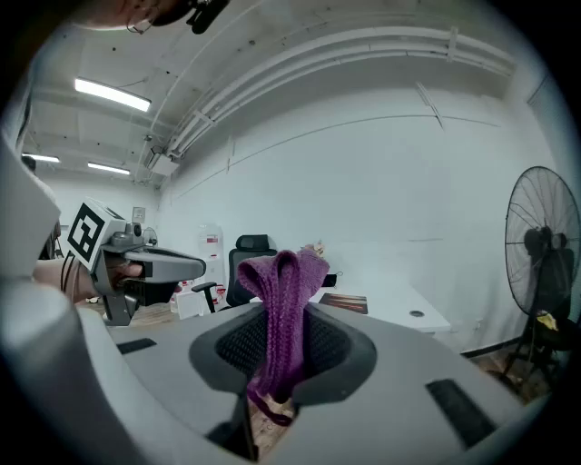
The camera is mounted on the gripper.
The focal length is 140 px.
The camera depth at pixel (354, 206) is 1042 millimetres.
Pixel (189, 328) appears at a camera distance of 54 millimetres.
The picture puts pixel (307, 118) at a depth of 1299 millimetres.
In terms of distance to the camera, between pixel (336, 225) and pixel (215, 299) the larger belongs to pixel (215, 299).
